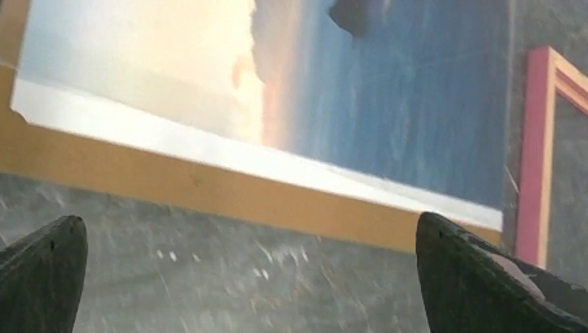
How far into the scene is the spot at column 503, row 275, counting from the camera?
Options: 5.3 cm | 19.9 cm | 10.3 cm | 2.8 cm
10.3 cm
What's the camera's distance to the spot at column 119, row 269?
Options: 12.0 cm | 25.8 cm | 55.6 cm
25.8 cm
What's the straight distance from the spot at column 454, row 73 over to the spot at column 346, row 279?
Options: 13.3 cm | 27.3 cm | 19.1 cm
19.1 cm
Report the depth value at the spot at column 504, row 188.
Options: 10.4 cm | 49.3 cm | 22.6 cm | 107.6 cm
49.3 cm
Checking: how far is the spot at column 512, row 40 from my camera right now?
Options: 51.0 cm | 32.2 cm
51.0 cm
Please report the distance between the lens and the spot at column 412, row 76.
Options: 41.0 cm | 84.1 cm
41.0 cm
